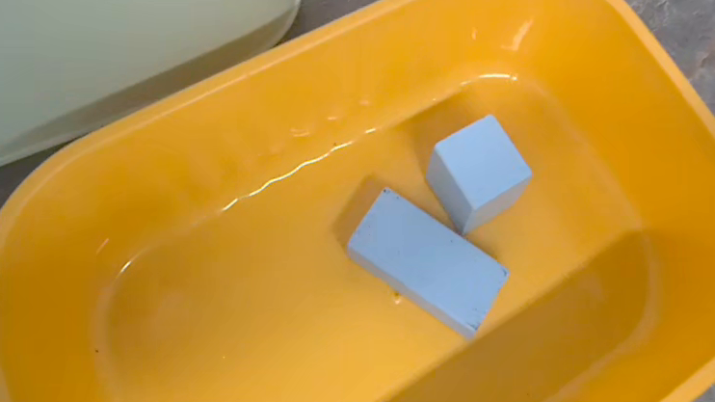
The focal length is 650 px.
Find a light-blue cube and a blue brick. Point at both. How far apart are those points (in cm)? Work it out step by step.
Light-blue cube: at (477, 167), depth: about 25.7 cm
Blue brick: at (407, 247), depth: about 25.6 cm
Gap in the image plane: about 4.1 cm
Depth gap = 25.7 - 25.6 = 0.1 cm
Distance = sqrt(gap in the image plane^2 + depth gap^2) = sqrt(4.1^2 + 0.1^2) = 4.1 cm
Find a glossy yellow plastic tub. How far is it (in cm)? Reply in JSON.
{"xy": [195, 356], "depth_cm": 24.5}
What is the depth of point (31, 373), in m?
0.193
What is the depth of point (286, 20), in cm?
27.7
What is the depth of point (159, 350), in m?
0.244
